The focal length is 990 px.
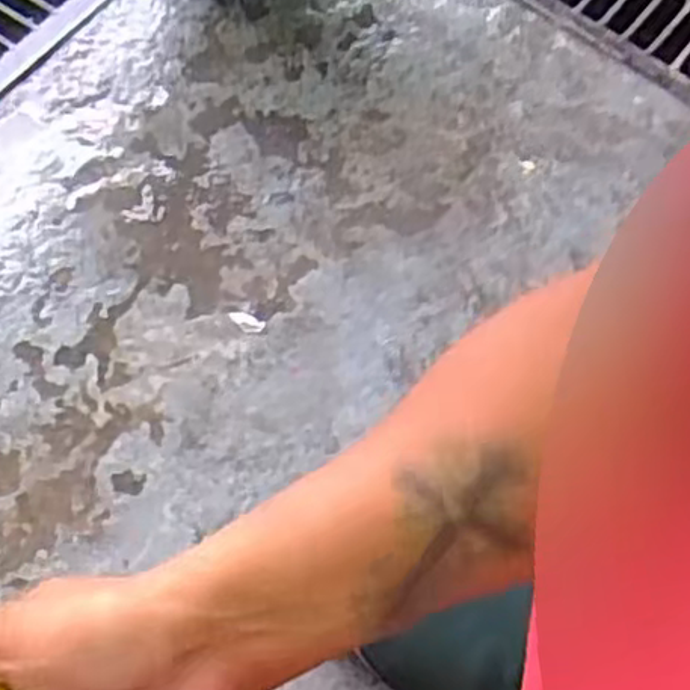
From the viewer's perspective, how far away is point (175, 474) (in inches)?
51.68

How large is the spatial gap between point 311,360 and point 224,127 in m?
0.422

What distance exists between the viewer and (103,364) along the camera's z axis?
1.366m

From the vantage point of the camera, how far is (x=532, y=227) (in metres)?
1.558

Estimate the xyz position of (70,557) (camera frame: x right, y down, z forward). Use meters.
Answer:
(-0.353, 0.272, 1.254)

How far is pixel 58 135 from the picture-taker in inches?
60.02

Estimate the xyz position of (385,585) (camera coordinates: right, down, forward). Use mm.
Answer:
(15, 93, 392)

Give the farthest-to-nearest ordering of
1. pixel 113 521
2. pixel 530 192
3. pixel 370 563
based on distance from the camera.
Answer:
pixel 530 192 → pixel 113 521 → pixel 370 563

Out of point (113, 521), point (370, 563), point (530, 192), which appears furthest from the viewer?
point (530, 192)

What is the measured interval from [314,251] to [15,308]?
448mm

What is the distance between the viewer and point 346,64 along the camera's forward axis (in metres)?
1.664

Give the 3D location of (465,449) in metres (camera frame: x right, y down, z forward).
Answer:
(0.047, 0.041, 0.395)

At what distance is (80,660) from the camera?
0.368 metres

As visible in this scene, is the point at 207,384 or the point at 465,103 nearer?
the point at 207,384

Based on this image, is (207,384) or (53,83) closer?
(207,384)

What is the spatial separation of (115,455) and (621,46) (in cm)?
115.1

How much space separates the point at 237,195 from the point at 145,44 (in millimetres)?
359

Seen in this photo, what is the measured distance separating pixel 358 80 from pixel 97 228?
516 millimetres

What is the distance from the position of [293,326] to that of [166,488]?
0.981 ft

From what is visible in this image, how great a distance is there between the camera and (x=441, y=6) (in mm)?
1733

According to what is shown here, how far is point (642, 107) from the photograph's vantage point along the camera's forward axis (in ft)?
5.619

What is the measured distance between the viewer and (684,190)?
19.50 inches

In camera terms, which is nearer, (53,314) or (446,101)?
(53,314)
